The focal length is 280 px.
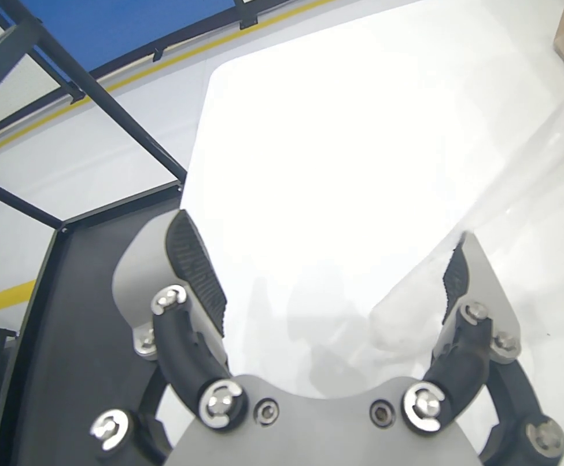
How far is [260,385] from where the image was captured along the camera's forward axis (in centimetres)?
6.4

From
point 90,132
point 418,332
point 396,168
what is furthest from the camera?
point 90,132

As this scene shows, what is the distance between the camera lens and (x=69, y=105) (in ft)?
7.05

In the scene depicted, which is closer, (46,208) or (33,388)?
(33,388)

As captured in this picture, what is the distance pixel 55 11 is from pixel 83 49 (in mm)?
258

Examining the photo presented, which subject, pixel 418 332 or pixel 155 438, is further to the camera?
pixel 418 332

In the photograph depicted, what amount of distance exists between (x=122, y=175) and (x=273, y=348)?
1.55m

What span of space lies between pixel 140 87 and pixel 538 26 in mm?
2218

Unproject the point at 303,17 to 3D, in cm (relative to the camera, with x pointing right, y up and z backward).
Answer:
(12.4, 139.1, -167.7)

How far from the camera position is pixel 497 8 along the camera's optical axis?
258 millimetres

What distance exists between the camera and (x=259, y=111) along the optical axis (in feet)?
1.01

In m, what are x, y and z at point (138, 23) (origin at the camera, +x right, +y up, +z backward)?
(-0.978, 1.409, -1.856)

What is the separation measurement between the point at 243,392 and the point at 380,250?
0.15 metres

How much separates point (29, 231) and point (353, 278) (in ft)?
6.34

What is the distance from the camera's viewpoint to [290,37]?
63.37 inches

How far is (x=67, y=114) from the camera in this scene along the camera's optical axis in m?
2.06

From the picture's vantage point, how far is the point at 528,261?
0.15m

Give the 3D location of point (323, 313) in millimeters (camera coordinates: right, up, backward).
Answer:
(28, -53, -182)

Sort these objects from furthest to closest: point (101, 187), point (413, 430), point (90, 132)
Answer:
point (90, 132) → point (101, 187) → point (413, 430)

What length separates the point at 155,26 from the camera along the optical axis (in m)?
1.88

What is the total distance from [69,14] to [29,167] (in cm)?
100.8

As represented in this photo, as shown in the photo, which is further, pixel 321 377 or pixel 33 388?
pixel 33 388

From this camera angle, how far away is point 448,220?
177 millimetres
